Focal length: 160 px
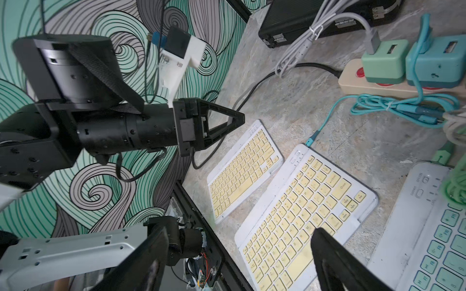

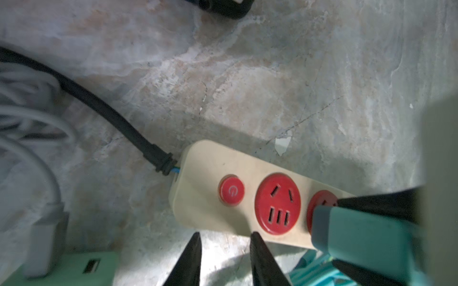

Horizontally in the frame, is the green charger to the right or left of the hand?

Left

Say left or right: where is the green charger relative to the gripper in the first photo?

Right

